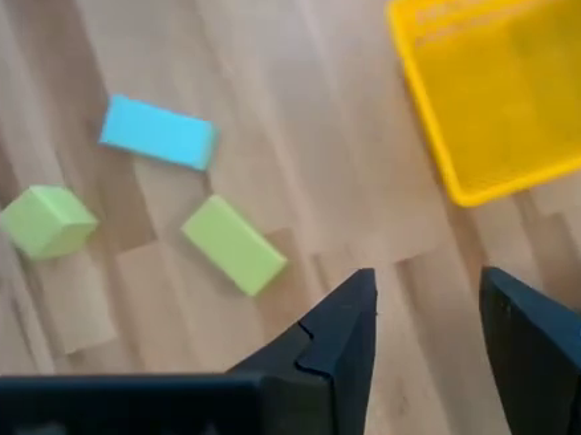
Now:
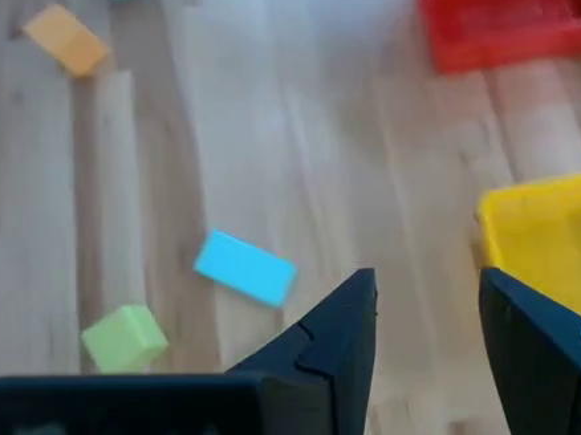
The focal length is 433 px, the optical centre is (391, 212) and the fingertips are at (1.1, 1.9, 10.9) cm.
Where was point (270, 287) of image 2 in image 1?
[190, 149]
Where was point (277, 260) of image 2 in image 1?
[193, 121]
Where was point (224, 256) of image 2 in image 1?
[135, 125]
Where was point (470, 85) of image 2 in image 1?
out of view
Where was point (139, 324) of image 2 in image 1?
[54, 202]
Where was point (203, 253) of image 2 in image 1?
[110, 122]
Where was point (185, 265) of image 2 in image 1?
[93, 139]
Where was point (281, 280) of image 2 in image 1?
[201, 141]
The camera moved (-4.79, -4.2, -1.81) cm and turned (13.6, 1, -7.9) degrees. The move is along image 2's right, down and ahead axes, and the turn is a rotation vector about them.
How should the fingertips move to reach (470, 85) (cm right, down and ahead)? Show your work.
Same point in image 1: out of view, so can't triangulate
Estimated depth ~ 33.9 cm
Right of the camera = (x - centre x) * depth / focal length = (470 - 391) * 33.9 / 433 = 6.2 cm
Down from the camera = (y - centre y) * depth / focal length = (85 - 212) * 33.9 / 433 = -9.9 cm
From the fingertips = (right, down, depth) - fingertips = (6.2, -9.9, 33.9) - (1.1, 1.9, 10.9) = (5.1, -11.8, 23.0) cm
Between the fingers? no
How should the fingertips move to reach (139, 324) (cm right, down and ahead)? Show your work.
Same point in image 1: (54, 202)
Lens distortion: small
With the camera's turn undone = (54, 202) rotated by (-13.6, -1, 7.9) degrees = (36, 258)
Parallax in x = 36 - 139 = -103 px
Pixels from centre = 36 - 391 = -355 px
Depth = (focal length * move right - pixels from centre * move ahead) / parallax = (433 * (-4.79) - (-355) * (-1.81)) / (-103) = (-2074.07 - 642.55) / (-103) = -2716.62 / (-103) = 26.4 cm
Right of the camera ~ -15.6 cm
Down from the camera ~ 6.8 cm
From the fingertips = (right, down, depth) - fingertips = (-15.6, 6.8, 26.4) - (1.1, 1.9, 10.9) = (-16.7, 4.9, 15.5) cm
Between the fingers? no
